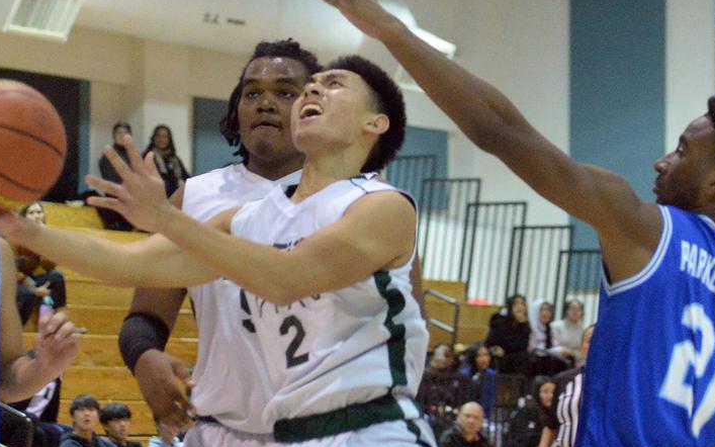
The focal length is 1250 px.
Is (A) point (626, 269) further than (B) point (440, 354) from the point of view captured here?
No

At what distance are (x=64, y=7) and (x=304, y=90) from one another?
902cm

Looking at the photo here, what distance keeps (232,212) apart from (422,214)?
13660mm

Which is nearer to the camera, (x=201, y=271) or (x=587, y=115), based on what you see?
(x=201, y=271)

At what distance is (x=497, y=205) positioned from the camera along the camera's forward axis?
17.3 m

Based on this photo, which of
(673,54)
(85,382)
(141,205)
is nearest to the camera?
(141,205)

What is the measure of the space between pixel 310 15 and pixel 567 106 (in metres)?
4.66

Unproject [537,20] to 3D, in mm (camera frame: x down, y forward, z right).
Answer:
(-2871, 17598, 2549)

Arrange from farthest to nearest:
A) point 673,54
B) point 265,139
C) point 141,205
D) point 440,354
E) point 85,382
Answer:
point 673,54
point 440,354
point 85,382
point 265,139
point 141,205

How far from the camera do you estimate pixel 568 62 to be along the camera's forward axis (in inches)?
677

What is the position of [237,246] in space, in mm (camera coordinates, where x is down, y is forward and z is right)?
(49, 2685, -259)

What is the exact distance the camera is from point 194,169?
50.0 ft

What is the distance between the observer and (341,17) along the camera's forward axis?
1435 centimetres

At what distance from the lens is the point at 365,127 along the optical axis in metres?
3.35

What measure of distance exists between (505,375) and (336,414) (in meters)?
8.95

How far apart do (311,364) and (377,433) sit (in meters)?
0.23

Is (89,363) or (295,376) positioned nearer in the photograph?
(295,376)

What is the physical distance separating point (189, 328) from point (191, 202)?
827 centimetres

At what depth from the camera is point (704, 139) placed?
3287mm

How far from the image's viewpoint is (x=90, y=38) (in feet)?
48.1

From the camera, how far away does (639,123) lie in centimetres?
1631

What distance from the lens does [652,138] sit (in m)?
16.1

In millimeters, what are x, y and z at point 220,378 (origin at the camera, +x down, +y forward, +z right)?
(457, 3671, -401)
